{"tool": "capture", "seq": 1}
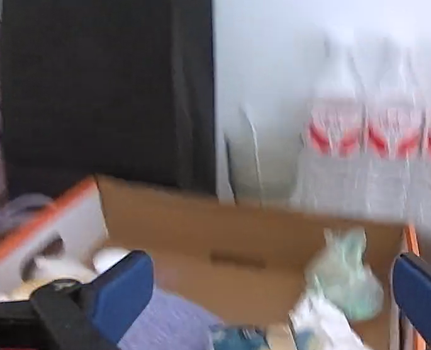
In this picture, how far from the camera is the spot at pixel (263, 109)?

546 mm

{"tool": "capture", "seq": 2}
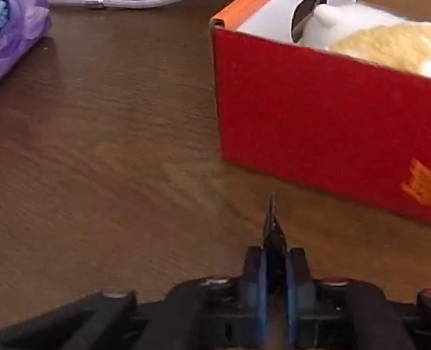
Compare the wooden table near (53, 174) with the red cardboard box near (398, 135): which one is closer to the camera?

the red cardboard box

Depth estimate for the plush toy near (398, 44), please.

167 mm

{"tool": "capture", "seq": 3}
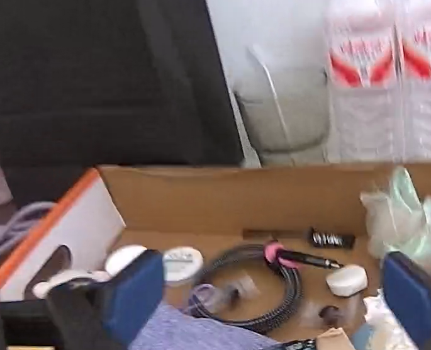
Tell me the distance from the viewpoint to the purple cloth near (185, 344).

272 mm

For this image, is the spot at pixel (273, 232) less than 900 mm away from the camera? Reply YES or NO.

YES

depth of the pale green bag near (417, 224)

288 mm

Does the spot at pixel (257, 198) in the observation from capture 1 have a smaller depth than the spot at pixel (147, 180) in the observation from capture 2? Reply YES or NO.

NO

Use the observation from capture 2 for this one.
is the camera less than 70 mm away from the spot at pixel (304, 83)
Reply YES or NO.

NO

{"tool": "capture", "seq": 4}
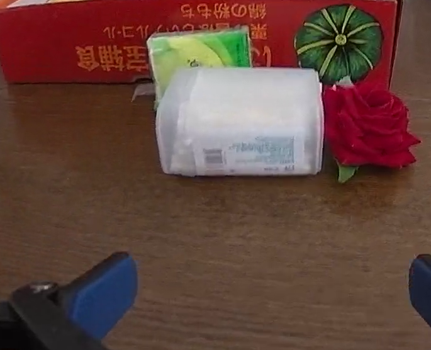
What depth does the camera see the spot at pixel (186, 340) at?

173 mm

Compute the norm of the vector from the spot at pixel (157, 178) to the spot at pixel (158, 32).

120 mm

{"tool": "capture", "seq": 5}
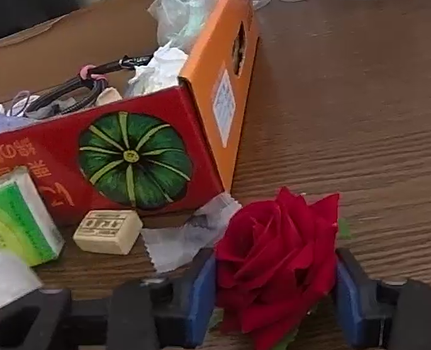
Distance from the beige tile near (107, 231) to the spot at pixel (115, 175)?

28 mm

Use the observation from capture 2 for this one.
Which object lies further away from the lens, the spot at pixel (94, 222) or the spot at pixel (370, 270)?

the spot at pixel (94, 222)

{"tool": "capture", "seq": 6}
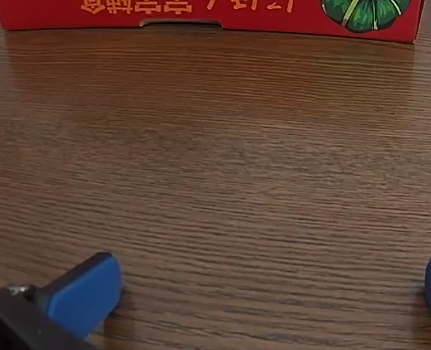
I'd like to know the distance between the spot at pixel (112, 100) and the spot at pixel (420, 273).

181 mm

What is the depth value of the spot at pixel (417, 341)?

133 mm

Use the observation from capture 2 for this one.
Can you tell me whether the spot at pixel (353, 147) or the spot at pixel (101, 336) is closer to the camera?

the spot at pixel (101, 336)

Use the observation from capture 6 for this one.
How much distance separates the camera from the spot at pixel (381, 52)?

274 mm

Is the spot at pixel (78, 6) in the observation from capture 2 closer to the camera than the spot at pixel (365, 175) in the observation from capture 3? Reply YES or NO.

NO

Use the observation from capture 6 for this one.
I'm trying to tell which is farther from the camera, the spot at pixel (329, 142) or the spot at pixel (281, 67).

the spot at pixel (281, 67)

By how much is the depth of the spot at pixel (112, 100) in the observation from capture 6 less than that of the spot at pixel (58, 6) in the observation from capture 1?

219 mm

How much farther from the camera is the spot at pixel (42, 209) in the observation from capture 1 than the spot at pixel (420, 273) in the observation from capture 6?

382 mm

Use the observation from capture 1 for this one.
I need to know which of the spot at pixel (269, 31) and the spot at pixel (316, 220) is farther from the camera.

the spot at pixel (269, 31)

